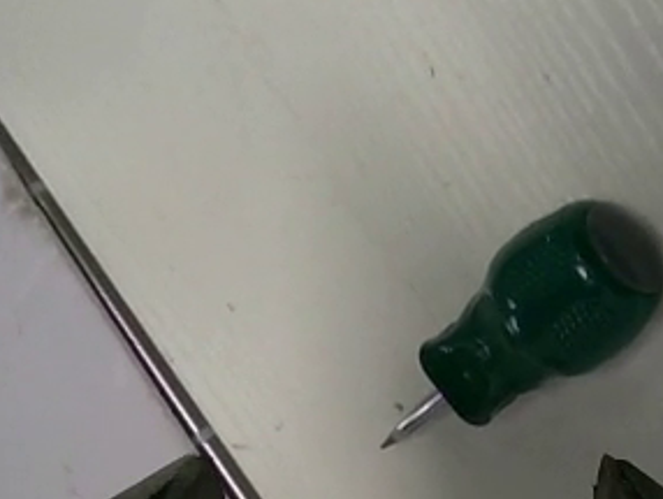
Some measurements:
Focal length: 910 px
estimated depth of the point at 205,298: 11.0 inches
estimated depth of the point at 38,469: 13.6 inches
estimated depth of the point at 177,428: 11.7 inches
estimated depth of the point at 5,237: 12.6 inches
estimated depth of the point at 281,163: 9.9 inches
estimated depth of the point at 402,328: 9.5 inches
